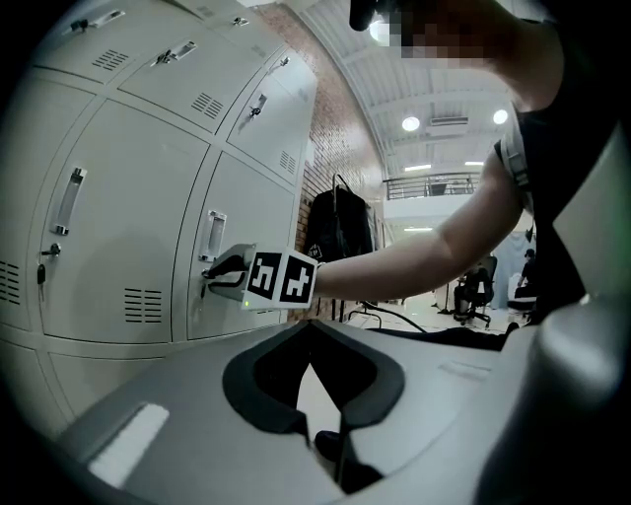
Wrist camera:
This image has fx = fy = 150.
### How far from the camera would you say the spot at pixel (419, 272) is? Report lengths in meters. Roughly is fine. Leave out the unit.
0.20

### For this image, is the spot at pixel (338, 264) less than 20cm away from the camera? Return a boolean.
False

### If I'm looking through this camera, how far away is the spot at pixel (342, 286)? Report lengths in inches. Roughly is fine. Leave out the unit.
9

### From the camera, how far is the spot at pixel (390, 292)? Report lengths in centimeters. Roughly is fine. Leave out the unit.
22

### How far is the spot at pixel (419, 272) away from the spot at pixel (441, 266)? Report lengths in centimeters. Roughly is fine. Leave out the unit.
4

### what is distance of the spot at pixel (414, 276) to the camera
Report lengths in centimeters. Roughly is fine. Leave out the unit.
21

